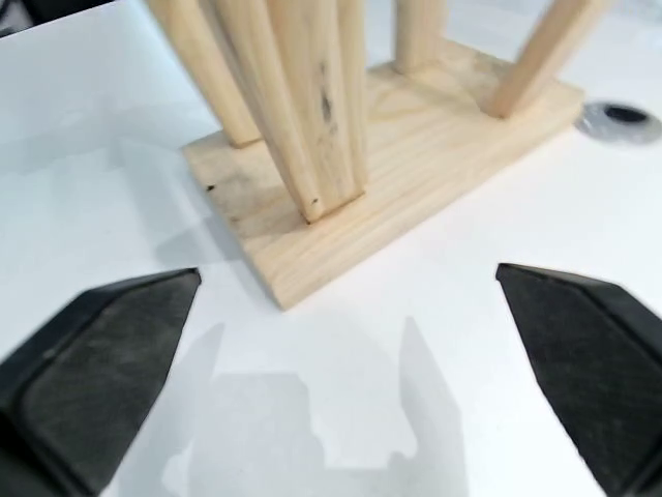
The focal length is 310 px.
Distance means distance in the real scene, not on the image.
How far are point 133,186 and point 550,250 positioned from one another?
0.264 metres

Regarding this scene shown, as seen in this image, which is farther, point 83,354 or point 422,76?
point 422,76

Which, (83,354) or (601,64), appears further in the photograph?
(601,64)

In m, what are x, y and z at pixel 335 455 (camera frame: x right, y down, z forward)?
(0.000, 0.071, 0.116)

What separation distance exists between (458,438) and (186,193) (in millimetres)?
209

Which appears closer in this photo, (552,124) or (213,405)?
(213,405)

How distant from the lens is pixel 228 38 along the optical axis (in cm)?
8.6

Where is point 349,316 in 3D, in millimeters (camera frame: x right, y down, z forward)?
(6, 25, 148)

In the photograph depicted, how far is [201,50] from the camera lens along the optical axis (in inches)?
6.48

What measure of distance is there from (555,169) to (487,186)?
1.80 inches

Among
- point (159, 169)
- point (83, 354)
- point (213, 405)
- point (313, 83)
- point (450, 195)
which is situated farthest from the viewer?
point (159, 169)

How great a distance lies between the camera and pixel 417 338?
13.9cm

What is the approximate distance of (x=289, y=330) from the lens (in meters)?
0.146

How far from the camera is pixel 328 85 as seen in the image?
10.5 centimetres

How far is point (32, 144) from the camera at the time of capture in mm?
271

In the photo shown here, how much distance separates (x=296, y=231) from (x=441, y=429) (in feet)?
0.345

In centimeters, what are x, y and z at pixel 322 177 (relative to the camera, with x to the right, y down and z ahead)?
(-0.6, -3.8, 13.7)

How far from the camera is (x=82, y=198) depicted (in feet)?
0.722

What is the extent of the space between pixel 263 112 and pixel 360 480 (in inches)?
5.16

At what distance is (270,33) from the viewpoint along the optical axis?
86 millimetres

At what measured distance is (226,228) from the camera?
0.626 feet

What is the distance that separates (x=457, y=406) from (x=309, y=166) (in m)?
0.111

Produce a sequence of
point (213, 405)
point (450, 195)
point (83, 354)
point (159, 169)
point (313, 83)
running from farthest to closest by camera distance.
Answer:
point (159, 169) → point (450, 195) → point (213, 405) → point (313, 83) → point (83, 354)
